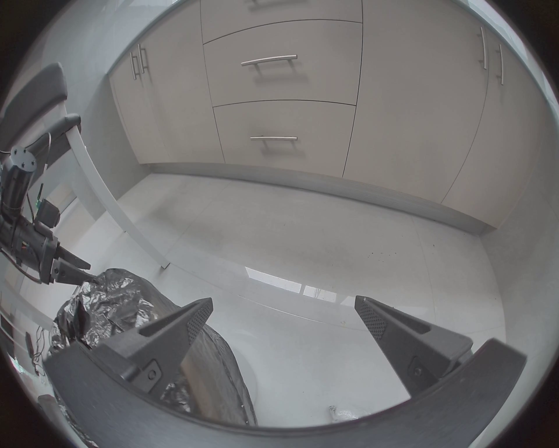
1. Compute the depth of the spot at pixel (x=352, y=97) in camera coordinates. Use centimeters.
28.6
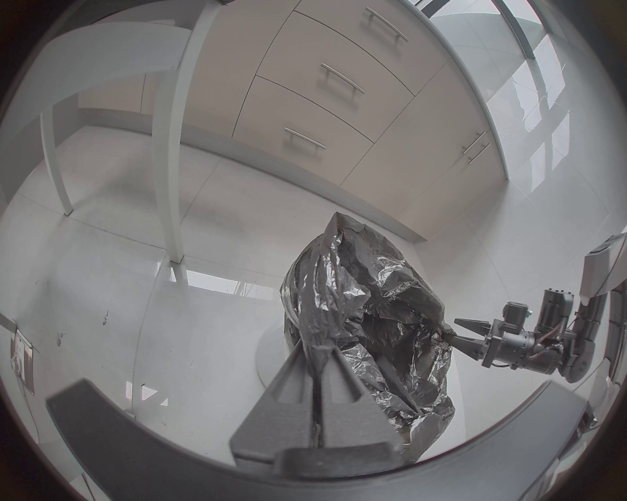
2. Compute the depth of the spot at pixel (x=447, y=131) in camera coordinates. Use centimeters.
45.8
